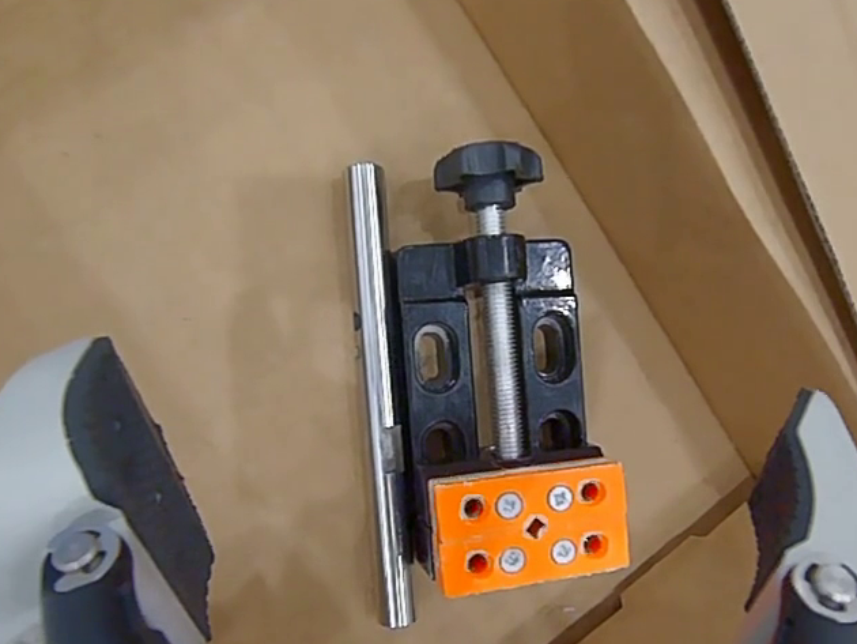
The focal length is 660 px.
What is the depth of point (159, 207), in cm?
20.7
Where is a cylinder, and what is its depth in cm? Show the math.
Pixel: (382, 422)
Edges: (362, 162), (400, 627)
Size in the image = √((400 − 362)² + (627 − 162)²) = 467 px
Physical size ≈ 15.0 cm
Depth = focal length × physical size ÷ size in the image = 660 × 15.0 ÷ 467 = 21.2 cm
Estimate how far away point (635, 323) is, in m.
0.24
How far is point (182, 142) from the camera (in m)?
0.21
